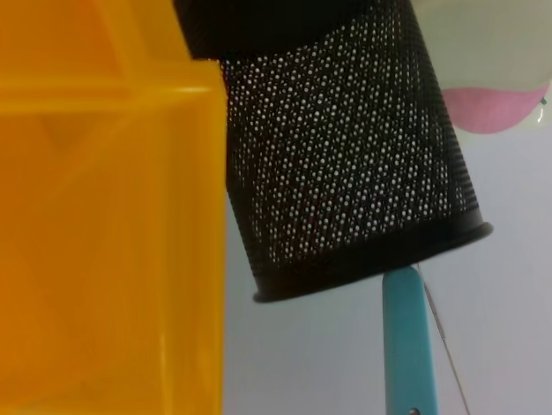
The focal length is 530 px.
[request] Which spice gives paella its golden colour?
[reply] Saffron
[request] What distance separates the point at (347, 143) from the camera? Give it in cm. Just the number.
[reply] 15.3
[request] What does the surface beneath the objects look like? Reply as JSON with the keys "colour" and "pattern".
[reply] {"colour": "pale grey", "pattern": "plain"}
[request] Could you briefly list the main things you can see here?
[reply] Orange plastic object, black mesh cup, teal handle
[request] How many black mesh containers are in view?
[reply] One
